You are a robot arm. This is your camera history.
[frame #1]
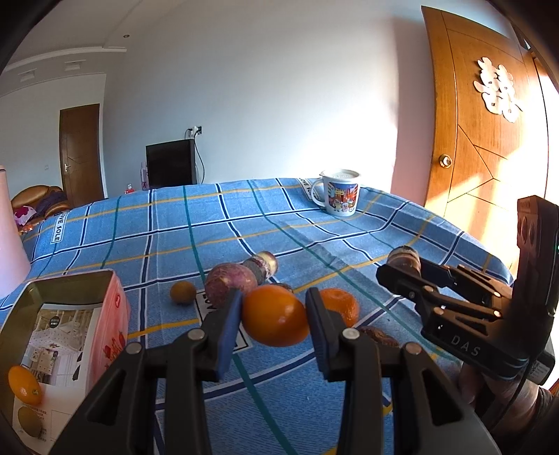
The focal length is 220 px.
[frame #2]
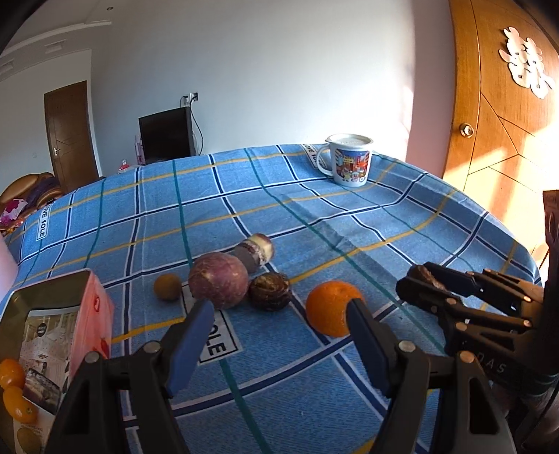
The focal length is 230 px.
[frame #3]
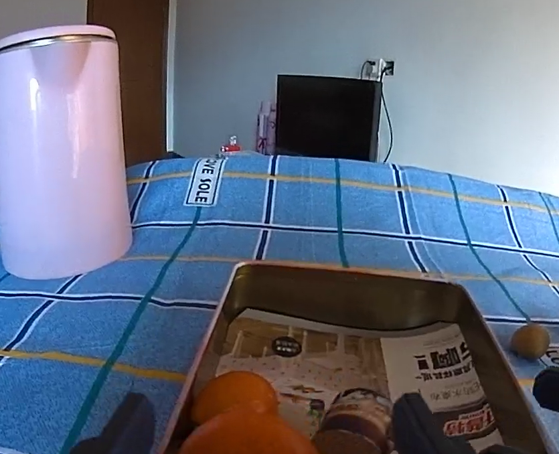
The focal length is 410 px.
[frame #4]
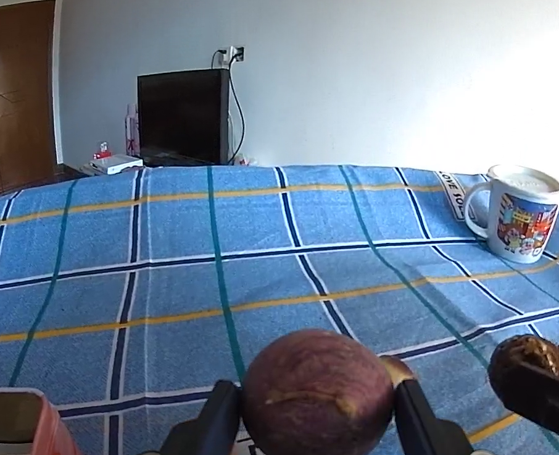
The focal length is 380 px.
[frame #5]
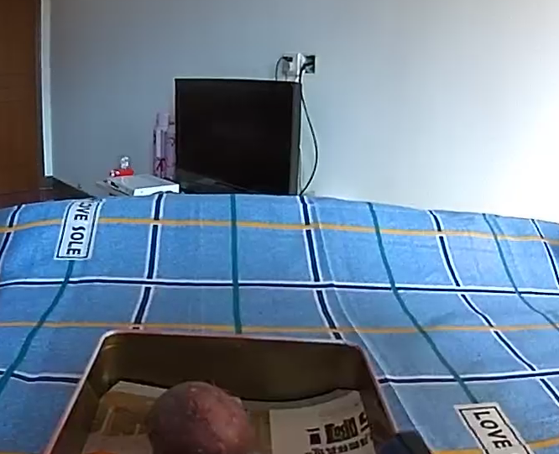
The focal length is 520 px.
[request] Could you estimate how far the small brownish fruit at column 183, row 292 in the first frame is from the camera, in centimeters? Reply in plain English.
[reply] Looks like 19.8 centimeters.
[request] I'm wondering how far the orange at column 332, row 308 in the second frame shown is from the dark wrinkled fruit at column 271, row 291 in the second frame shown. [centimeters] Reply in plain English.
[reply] roughly 5.2 centimeters
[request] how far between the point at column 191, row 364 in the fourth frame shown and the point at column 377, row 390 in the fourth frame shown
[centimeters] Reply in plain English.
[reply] Close to 14.8 centimeters.
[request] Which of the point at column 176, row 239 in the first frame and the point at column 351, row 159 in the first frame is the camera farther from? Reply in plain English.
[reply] I'd go with the point at column 351, row 159 in the first frame.
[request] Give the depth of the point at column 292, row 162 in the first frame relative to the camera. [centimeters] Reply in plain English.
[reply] Roughly 127.1 centimeters.
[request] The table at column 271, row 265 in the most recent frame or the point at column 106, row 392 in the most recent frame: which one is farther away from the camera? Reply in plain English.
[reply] It would be the table at column 271, row 265 in the most recent frame.
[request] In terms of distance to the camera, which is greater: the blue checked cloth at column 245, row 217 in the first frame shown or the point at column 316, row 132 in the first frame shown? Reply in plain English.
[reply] The point at column 316, row 132 in the first frame shown is the more distant one.
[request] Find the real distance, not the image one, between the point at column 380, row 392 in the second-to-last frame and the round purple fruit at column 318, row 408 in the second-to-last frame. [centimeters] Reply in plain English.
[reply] Roughly 2.1 centimeters.
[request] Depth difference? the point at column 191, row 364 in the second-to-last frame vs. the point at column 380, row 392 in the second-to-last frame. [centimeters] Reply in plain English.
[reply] Looks like 11.7 centimeters.
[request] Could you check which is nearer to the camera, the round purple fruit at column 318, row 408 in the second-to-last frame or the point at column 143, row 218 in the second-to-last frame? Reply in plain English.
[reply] I'd say the round purple fruit at column 318, row 408 in the second-to-last frame.
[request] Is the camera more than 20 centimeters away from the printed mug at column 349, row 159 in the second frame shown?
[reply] yes
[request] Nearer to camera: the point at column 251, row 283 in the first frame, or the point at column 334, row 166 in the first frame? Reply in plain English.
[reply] The point at column 251, row 283 in the first frame, I think.
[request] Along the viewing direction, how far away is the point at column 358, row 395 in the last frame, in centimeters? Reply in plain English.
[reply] Somewhere near 28.1 centimeters.
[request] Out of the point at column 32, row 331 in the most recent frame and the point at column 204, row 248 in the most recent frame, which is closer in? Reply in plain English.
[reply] The point at column 32, row 331 in the most recent frame is in front.
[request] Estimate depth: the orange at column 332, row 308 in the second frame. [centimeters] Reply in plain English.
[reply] Somewhere near 14.9 centimeters.
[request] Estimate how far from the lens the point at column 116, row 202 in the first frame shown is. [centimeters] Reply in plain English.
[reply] Roughly 36.1 centimeters.
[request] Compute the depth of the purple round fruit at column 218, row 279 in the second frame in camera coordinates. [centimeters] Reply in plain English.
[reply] It's about 15.9 centimeters away.
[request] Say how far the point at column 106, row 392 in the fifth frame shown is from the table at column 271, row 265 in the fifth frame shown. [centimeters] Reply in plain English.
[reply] They're about 24.0 centimeters apart.
